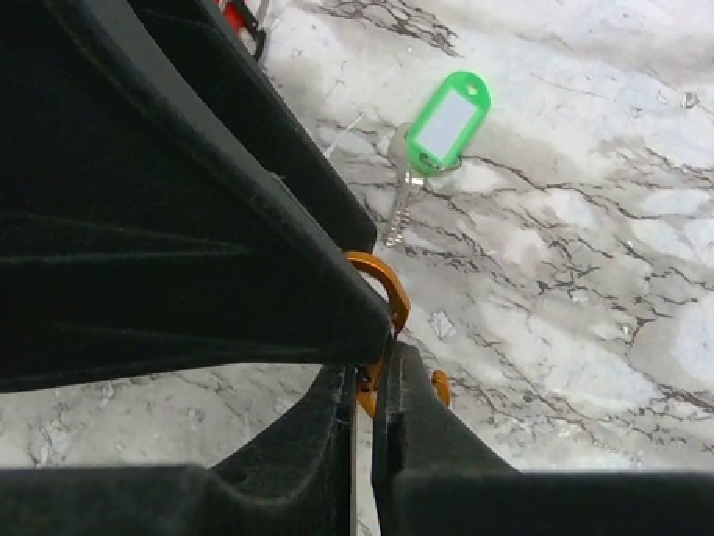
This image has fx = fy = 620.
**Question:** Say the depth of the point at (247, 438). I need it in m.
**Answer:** 0.23 meters or so.

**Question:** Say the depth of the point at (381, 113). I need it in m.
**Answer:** 0.26 meters or so.

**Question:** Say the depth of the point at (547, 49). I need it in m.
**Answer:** 0.26 meters or so.

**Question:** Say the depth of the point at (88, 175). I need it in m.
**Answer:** 0.10 meters or so.

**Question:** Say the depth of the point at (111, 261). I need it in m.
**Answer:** 0.10 meters or so.

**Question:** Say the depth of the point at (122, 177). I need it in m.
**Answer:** 0.10 meters or so.

